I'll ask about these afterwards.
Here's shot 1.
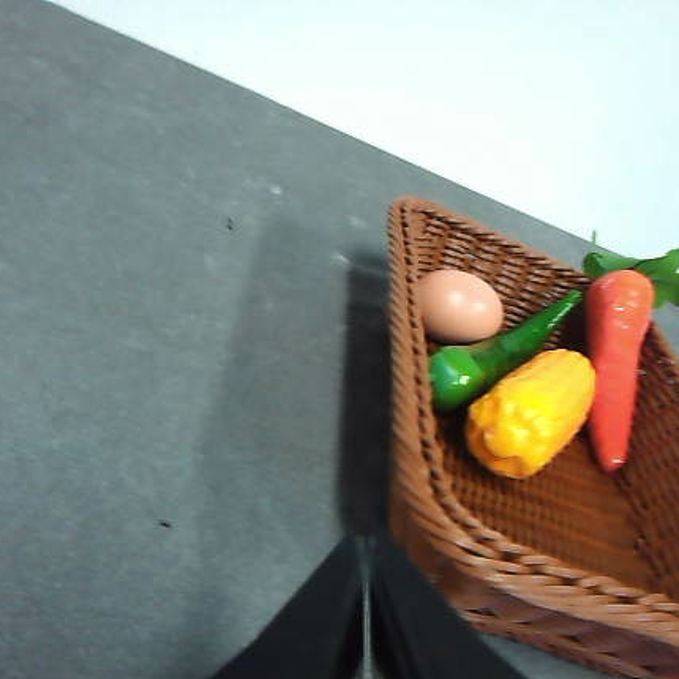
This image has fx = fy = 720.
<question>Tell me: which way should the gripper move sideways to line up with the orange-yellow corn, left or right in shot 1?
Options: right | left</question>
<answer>right</answer>
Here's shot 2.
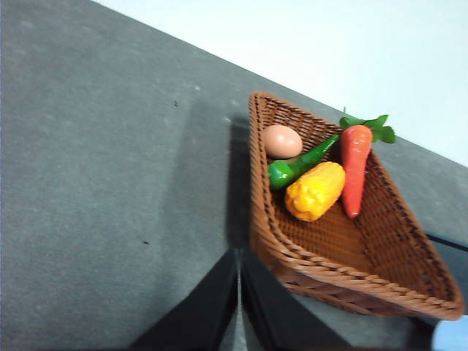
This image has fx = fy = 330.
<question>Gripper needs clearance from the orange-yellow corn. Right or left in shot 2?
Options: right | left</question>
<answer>left</answer>
